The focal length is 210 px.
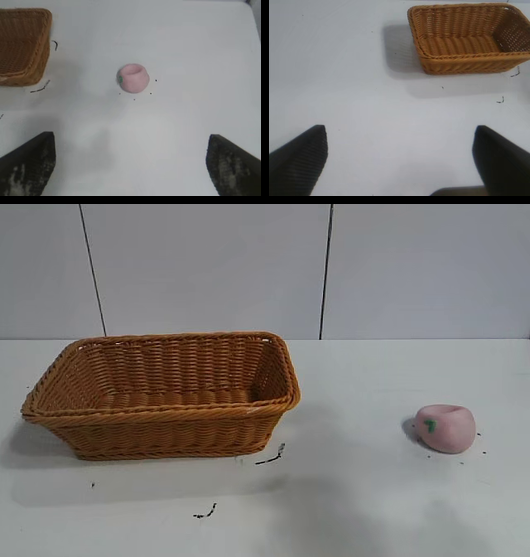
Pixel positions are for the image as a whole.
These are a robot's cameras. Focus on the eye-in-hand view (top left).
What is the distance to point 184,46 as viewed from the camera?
0.480 metres

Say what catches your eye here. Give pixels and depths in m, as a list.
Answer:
- basket (25, 49): 0.493 m
- peach (133, 78): 0.401 m

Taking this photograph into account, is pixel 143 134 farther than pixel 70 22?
No

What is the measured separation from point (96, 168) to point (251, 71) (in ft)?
1.199

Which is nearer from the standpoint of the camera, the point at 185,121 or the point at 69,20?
the point at 185,121

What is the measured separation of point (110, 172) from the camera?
0.362 metres

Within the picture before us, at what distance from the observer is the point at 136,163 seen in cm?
36.7

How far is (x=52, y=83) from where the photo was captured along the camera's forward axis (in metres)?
0.449

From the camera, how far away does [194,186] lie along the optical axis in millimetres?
347

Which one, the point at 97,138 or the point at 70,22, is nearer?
the point at 97,138

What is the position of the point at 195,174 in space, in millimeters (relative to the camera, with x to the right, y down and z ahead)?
(107, 136, 356)

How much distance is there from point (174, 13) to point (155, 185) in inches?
15.92

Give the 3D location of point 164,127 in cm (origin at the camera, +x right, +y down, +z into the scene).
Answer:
(6.2, 6.4, 39.4)

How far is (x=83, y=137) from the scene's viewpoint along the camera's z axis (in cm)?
39.2

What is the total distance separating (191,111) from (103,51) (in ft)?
0.780

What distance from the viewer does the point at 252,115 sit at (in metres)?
0.396

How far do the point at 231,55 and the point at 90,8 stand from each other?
1.203 feet

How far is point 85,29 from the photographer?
518 millimetres
